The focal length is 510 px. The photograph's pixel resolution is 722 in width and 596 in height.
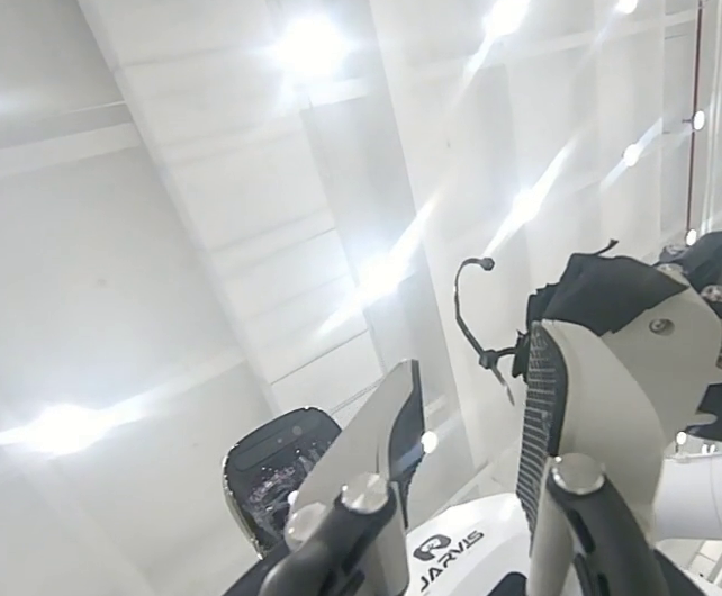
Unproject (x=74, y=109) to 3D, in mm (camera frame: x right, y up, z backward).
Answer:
(-1104, 728, -2436)

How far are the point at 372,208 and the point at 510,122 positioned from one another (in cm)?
124.8

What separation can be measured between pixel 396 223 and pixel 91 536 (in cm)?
232.5

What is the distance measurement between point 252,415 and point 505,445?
2.615 meters

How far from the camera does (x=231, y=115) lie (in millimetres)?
2456

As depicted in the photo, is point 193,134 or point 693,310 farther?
point 193,134

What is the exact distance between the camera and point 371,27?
2824 millimetres

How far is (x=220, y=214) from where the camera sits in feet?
8.171

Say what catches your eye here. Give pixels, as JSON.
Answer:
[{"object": "zip tie", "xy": [460, 312]}]

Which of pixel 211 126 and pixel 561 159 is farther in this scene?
pixel 561 159

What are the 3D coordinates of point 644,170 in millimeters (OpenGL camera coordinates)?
(3001, 1343, -4966)

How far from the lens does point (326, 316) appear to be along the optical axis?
294.4cm

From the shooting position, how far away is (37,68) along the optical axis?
2.378 meters

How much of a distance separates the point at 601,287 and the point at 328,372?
9.497ft

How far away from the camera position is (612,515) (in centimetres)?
7.6

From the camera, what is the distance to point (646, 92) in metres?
4.625

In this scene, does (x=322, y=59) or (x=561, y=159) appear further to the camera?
(x=561, y=159)

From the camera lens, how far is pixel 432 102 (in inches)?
124.79
